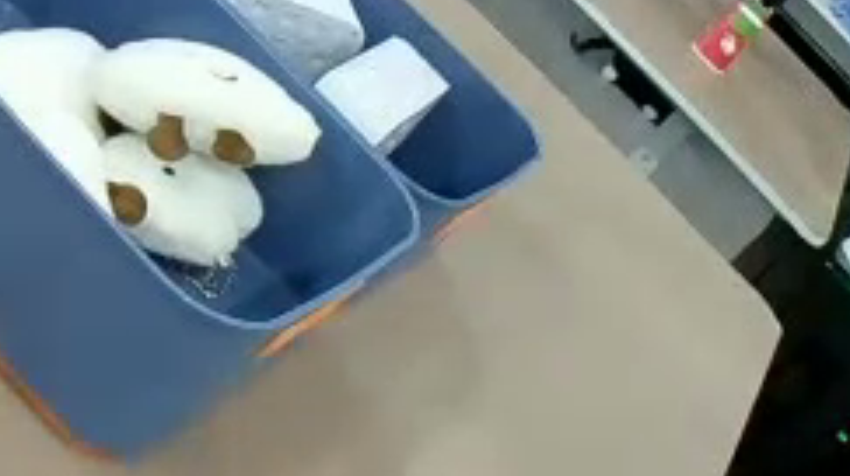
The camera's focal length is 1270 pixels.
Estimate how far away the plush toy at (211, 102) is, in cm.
57.8
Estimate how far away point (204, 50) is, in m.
0.556
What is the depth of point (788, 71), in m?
2.733
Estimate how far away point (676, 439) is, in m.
0.847
